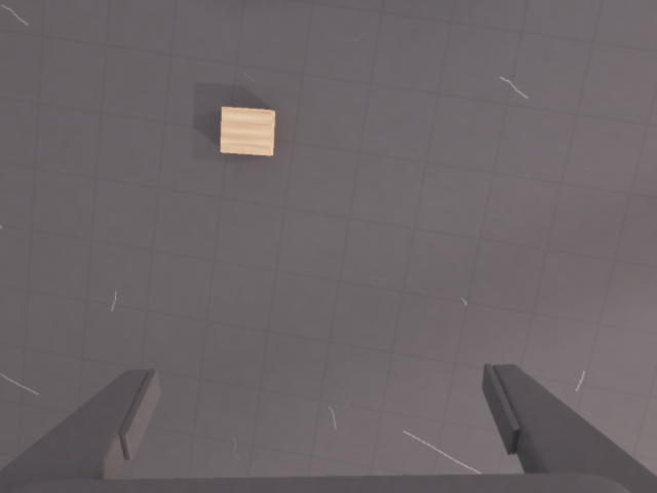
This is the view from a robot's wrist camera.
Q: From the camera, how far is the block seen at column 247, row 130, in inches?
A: It's 14.6 inches away.
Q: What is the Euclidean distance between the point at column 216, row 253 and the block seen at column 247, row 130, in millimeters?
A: roughly 91 millimeters
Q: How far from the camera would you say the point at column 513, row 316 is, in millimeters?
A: Looks like 394 millimeters.
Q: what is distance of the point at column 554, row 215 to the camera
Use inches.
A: About 15.0 inches.
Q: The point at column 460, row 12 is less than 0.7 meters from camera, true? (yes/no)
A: Yes.
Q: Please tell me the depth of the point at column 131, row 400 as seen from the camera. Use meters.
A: It's 0.126 meters away.
